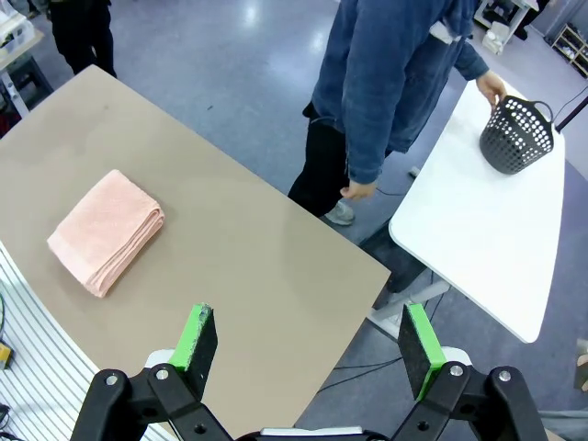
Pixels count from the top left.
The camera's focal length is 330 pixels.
Looking at point 357,414 and point 365,208, the camera sits closer to point 357,414.
From the lens, point 51,403 is about 2 feet away.
Of point 528,56 and point 377,107, the camera is farther from point 528,56.
Point 31,265 appears at a camera distance of 2 feet.
Looking through the camera, point 508,79 is about 9 feet away.
The distance from point 528,56 to point 508,79 is 4 feet.
